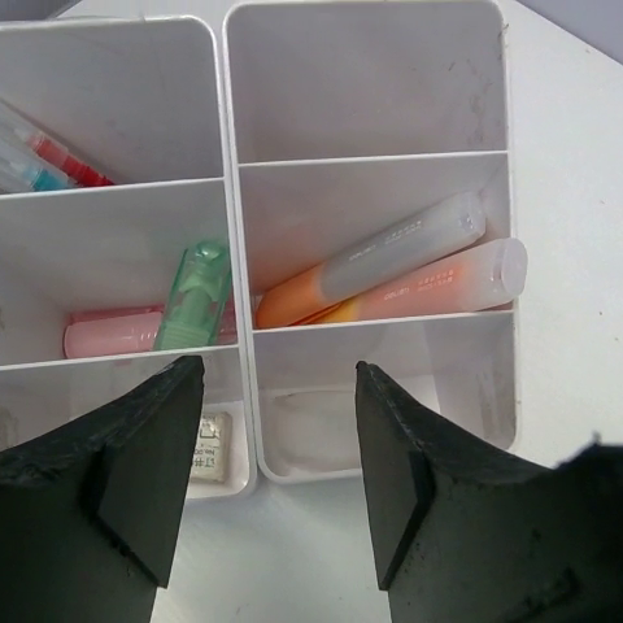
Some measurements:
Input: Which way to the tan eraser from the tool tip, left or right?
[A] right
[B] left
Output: B
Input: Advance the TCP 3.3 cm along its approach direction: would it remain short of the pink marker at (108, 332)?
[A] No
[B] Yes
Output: B
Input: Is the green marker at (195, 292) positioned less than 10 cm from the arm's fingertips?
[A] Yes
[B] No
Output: A
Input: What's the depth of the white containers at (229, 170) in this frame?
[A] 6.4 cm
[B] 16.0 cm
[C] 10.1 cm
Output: B
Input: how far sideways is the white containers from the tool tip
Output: left: 1.5 cm
